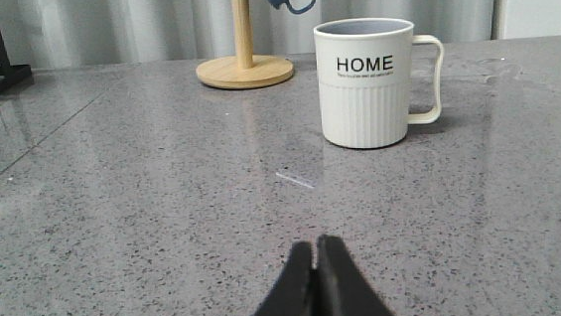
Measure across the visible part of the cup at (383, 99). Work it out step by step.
Actual size: about 11.8 cm
Edges: (376, 18), (387, 145)
Apparent size = sqrt((387 - 376)^2 + (145 - 18)^2) = 127 px
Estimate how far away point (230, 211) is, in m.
0.33
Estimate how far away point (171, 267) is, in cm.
27.7
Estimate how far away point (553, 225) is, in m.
0.30
